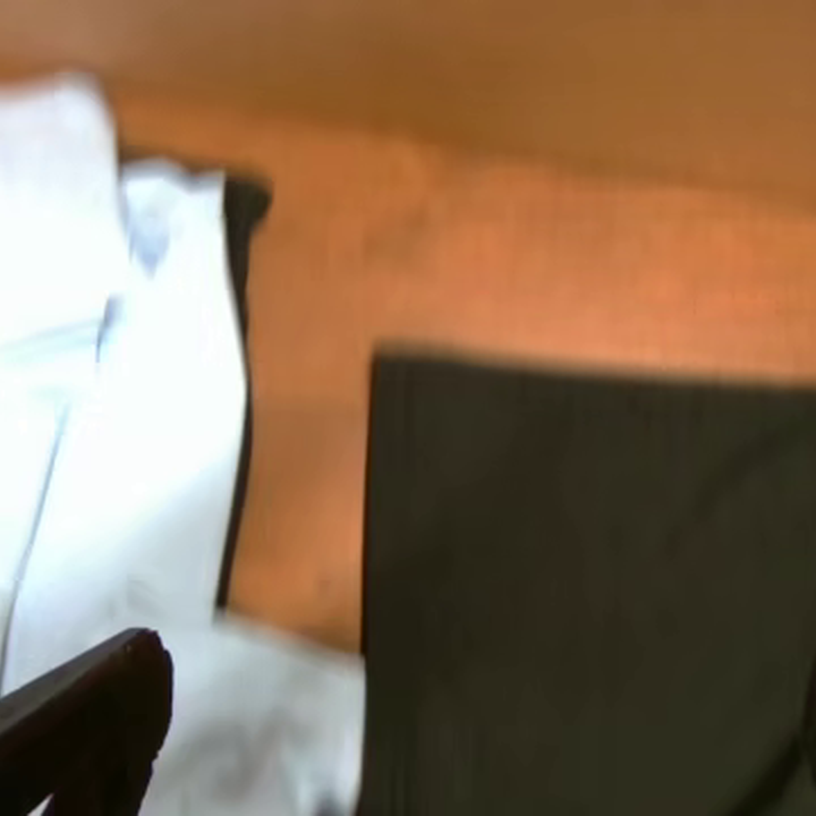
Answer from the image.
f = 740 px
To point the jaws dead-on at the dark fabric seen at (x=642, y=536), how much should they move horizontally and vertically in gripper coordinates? Right by 81mm, then down by 164mm
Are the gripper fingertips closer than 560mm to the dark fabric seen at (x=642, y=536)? Yes
